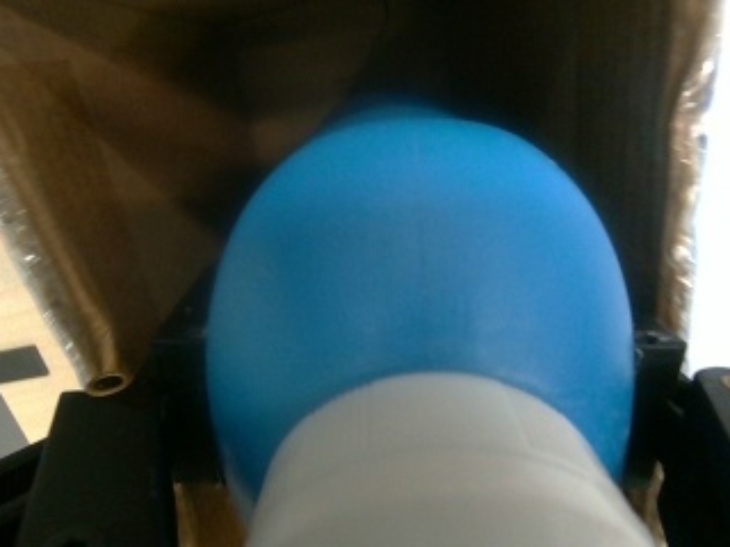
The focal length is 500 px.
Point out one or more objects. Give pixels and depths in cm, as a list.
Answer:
- box (142, 172): 8.8 cm
- white collar (441, 468): 4.7 cm

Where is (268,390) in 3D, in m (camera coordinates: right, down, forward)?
(-0.013, 0.016, 0.065)

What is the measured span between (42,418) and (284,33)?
0.897ft

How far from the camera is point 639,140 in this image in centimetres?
6.4

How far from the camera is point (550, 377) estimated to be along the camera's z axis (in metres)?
0.064

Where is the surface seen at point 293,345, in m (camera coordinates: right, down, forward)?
(-0.009, 0.009, 0.065)

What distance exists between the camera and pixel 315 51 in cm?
20.6

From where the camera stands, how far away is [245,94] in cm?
20.7

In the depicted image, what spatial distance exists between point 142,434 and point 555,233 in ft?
0.195

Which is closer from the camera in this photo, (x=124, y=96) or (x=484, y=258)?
(x=484, y=258)

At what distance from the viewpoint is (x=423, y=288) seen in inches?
2.48

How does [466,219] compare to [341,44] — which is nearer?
[466,219]

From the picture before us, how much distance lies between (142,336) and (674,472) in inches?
3.35

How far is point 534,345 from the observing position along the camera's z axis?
0.209 ft

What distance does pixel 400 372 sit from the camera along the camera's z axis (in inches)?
2.45

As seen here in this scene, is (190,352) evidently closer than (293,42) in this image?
Yes

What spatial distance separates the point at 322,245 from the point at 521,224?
0.026 metres

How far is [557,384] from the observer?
0.064 metres
